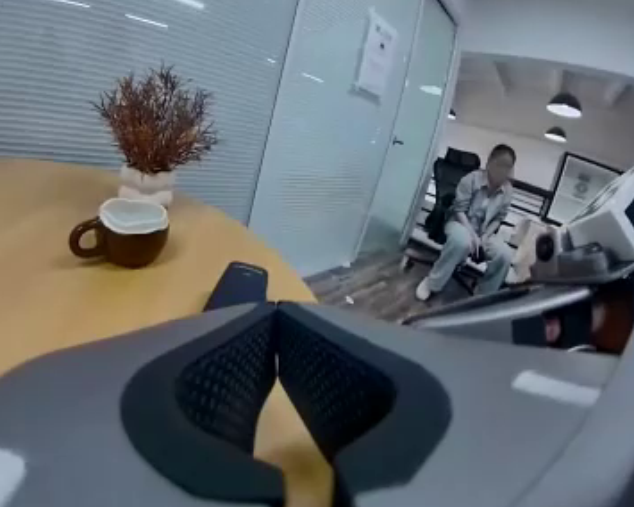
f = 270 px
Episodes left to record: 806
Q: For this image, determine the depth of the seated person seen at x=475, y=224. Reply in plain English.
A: It's about 6.1 feet away.
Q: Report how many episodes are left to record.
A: 806 episodes
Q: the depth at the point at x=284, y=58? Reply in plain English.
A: Roughly 3.0 feet.
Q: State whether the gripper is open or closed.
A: The gripper looks closed, with its two fingers meeting at the tips.
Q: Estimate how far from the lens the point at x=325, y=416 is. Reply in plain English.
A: I'd estimate 0.3 feet.
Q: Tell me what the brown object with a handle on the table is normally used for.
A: Holding drinks
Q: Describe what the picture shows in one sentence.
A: A gripper with black fingers is in front of a round wooden table holding a brown cup and a dried plant in a white vase, with a person sitting on a chair in an office behind it.
